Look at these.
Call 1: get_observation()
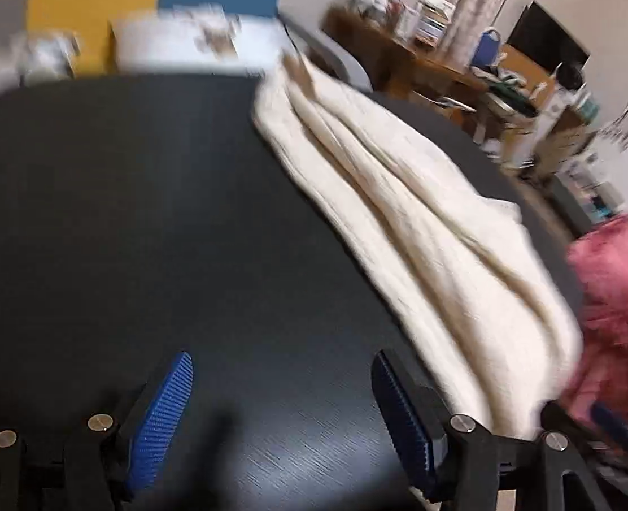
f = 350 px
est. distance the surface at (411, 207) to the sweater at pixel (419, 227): 2.3 centimetres.
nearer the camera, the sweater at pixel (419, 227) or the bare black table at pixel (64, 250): The bare black table.
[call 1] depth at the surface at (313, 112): 40.0 centimetres.
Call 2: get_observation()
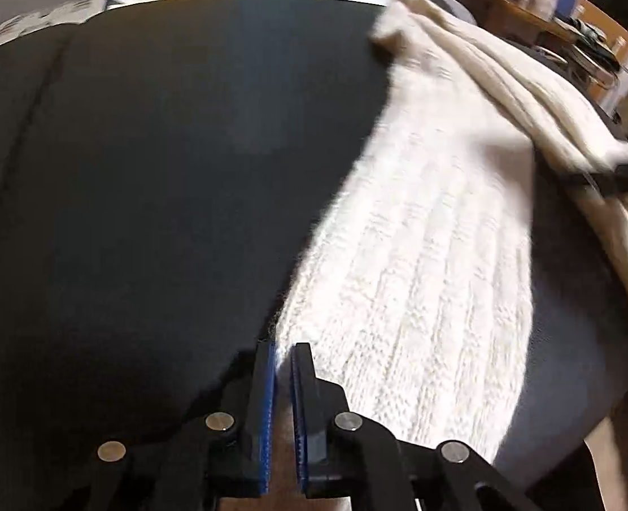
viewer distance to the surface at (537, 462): 13.4 centimetres.
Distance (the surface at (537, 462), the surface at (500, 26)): 130.8 centimetres.
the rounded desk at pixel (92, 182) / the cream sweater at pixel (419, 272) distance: 18.6 centimetres.
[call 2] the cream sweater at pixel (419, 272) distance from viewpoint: 16.2 centimetres.
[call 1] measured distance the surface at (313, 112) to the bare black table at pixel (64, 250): 31.5 centimetres.
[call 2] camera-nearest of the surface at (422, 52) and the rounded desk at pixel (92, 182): The rounded desk at pixel (92, 182).
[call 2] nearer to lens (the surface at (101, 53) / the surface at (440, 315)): The surface at (440, 315).
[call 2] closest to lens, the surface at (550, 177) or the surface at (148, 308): The surface at (148, 308).
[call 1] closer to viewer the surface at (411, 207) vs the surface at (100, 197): The surface at (100, 197).
